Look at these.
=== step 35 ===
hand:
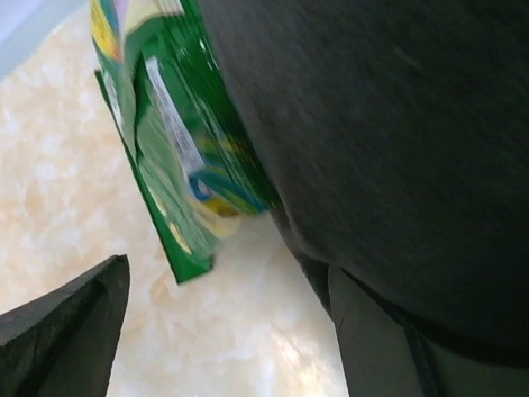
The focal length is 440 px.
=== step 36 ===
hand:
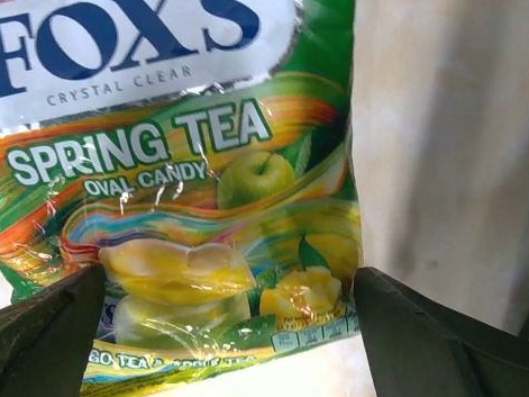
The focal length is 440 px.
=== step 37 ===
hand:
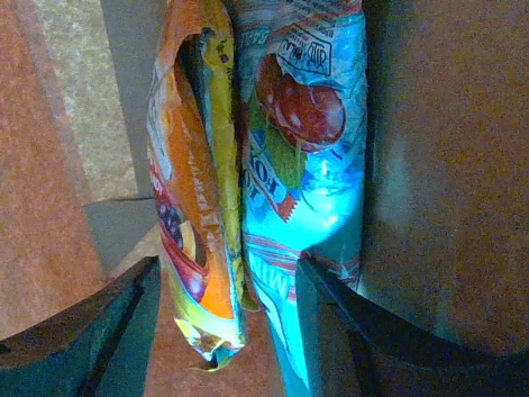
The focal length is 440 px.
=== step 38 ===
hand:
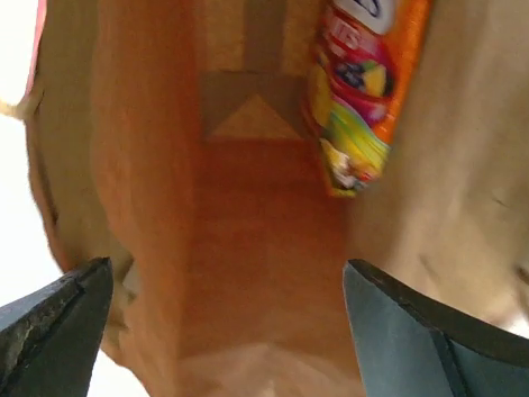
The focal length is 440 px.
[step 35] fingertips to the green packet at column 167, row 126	5 cm
